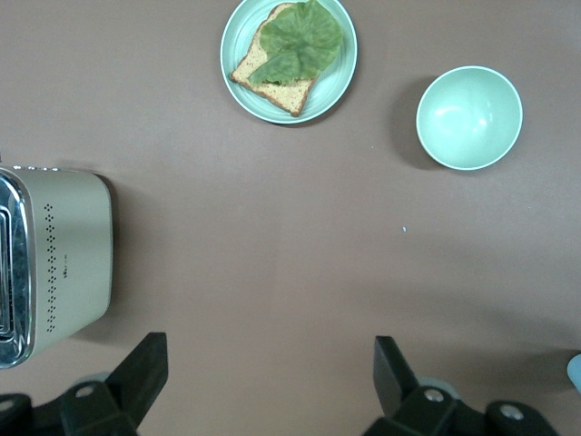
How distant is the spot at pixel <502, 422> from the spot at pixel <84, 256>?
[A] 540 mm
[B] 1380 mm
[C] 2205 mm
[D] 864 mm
A

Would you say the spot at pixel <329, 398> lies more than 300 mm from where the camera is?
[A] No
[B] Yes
B

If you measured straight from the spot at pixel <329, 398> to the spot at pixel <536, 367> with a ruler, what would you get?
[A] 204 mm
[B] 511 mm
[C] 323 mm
C

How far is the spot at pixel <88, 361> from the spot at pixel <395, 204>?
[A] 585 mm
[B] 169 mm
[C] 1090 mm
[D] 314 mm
A

